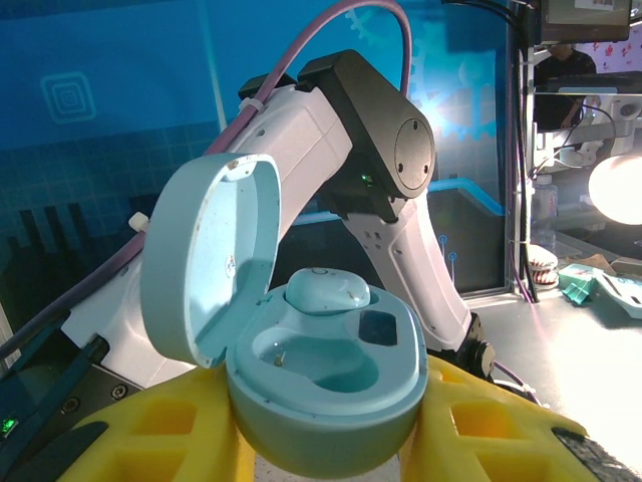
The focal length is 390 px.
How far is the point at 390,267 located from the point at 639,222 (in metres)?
0.602

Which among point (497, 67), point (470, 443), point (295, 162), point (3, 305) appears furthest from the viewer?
point (3, 305)

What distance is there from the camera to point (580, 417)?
46.7 cm

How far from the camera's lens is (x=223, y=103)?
2.189 feet

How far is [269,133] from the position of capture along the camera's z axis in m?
0.218

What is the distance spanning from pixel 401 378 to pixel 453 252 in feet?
2.450

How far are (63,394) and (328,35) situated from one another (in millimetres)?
650

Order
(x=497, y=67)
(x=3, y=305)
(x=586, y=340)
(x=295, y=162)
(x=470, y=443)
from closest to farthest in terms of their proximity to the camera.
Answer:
(x=470, y=443), (x=295, y=162), (x=586, y=340), (x=497, y=67), (x=3, y=305)

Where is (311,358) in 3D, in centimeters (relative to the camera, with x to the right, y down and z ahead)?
(-0.2, 2.5, 8.1)

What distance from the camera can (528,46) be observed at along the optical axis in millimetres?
647

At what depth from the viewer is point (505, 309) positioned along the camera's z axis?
0.724 m

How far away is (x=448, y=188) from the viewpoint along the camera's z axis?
740 mm

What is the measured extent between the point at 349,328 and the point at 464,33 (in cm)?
73.0

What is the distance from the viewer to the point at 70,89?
0.641 metres

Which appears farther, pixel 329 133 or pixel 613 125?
pixel 613 125

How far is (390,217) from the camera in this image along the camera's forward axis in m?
0.297

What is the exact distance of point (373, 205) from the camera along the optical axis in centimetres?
29.6

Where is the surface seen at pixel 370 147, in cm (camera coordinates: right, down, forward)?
(3.2, -5.9, 24.9)

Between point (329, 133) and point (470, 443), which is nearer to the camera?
point (470, 443)

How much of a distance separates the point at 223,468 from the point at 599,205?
867 millimetres

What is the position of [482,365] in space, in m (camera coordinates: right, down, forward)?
(0.175, 0.135, 0.421)

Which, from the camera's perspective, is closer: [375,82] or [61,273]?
[375,82]

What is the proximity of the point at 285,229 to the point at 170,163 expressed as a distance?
0.535m
